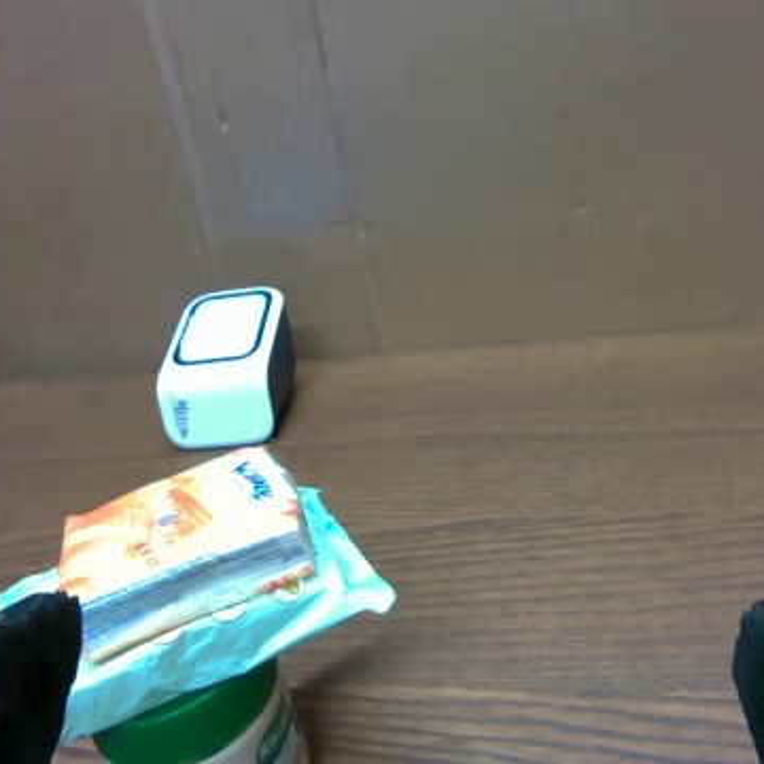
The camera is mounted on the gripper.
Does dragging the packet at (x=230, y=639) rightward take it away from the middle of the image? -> no
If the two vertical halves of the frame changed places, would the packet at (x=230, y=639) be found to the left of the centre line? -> no
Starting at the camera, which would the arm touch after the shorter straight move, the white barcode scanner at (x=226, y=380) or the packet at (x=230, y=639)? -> the packet
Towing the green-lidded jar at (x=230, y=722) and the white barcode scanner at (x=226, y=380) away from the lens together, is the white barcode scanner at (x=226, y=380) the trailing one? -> no
